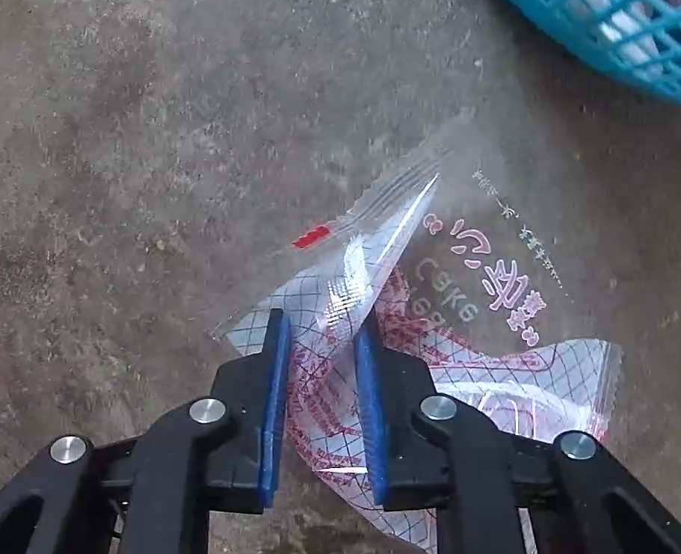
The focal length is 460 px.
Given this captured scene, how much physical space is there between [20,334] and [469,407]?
6.90 inches

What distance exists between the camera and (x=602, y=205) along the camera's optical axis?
5.51 inches

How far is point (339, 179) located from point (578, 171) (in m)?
0.082

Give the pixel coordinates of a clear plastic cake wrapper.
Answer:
(473, 286)

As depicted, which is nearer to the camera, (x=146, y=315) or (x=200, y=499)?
(x=200, y=499)

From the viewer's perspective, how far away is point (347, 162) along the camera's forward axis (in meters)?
0.142

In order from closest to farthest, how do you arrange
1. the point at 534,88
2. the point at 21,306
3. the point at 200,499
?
the point at 200,499 < the point at 534,88 < the point at 21,306

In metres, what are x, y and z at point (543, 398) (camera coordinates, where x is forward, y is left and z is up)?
(0.134, -0.065, -0.040)

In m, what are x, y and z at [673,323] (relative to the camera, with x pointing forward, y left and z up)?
(0.145, -0.130, -0.023)

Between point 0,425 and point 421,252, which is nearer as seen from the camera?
point 421,252

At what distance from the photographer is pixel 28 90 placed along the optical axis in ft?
0.468

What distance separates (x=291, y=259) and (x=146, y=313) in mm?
57

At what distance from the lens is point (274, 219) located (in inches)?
5.75

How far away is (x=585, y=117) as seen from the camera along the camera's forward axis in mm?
136

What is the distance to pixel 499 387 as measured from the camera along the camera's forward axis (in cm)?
13.3

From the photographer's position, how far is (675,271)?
14.2 centimetres

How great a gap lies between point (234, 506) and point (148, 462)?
16 mm

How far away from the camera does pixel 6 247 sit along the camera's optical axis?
0.153 m
